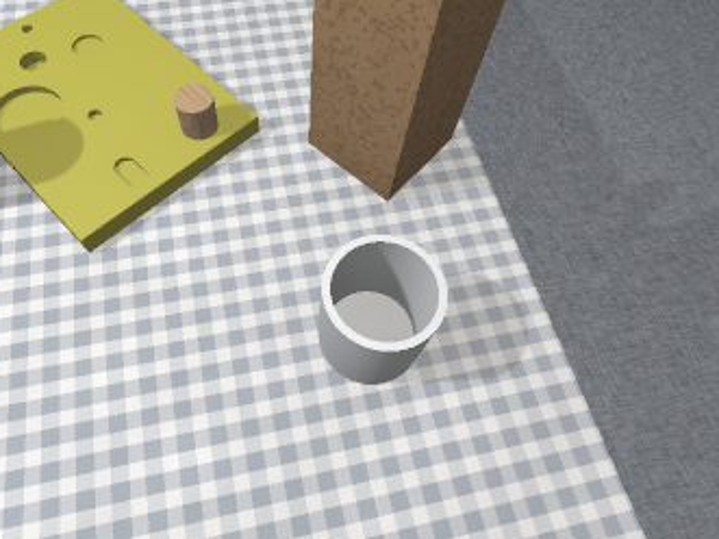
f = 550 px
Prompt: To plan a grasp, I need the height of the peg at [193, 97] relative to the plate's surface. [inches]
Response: About 1.1 in

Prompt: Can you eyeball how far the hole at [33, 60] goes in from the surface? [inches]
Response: About 0.4 in

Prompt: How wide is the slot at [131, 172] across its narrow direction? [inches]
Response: About 0.6 in

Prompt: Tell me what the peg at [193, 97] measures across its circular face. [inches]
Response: About 1.1 in

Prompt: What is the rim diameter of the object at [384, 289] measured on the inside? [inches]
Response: About 2.2 in

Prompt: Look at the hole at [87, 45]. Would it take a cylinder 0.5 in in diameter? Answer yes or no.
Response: Yes

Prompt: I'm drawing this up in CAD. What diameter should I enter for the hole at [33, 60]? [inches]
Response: About 0.8 in

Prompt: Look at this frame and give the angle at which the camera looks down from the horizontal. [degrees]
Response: About 64 degrees

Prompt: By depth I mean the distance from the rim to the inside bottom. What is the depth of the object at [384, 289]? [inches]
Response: About 2.6 in

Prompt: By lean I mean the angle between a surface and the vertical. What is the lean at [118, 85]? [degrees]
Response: About 90 degrees

